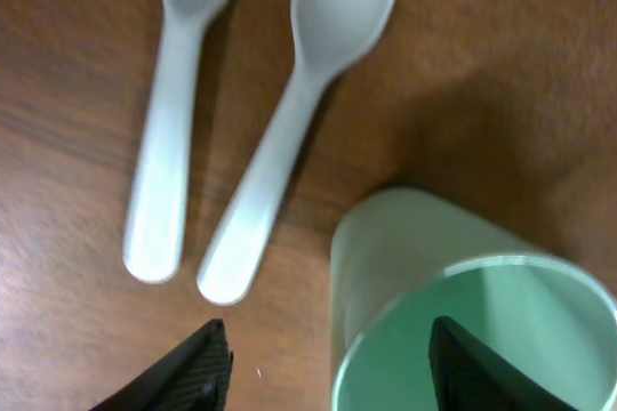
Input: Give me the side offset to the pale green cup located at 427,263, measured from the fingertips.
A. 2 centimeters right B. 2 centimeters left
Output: A
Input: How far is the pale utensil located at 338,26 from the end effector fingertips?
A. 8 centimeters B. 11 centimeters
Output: B
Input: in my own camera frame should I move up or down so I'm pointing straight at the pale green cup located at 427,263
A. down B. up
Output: B
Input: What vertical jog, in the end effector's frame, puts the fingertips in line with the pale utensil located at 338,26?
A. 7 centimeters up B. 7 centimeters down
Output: A
